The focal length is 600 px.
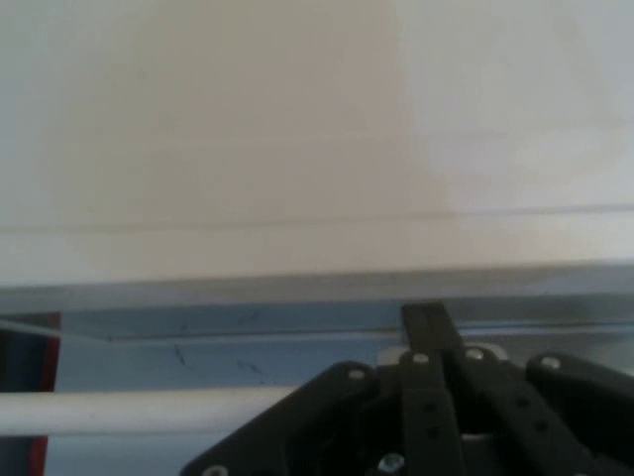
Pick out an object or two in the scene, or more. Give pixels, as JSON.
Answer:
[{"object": "white handle", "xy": [139, 412]}]

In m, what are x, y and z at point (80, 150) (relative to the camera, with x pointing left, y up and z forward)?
(0.094, 0.035, 0.239)

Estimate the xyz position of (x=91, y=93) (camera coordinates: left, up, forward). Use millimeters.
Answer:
(93, 59, 248)

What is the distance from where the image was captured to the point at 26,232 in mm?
229

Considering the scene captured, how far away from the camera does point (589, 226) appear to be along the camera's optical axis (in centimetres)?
21.9

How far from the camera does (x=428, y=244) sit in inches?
8.64

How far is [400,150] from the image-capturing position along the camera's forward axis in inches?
9.08

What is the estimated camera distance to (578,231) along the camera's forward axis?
0.719 ft

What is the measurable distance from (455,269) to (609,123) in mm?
83

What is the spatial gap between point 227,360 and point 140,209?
0.29m

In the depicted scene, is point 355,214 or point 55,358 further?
point 55,358

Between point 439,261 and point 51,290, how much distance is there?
0.14m

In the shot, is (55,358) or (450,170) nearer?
(450,170)

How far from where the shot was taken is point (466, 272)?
220 mm

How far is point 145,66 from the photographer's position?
250mm

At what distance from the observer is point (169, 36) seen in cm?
25.4

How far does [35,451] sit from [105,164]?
13.71 inches
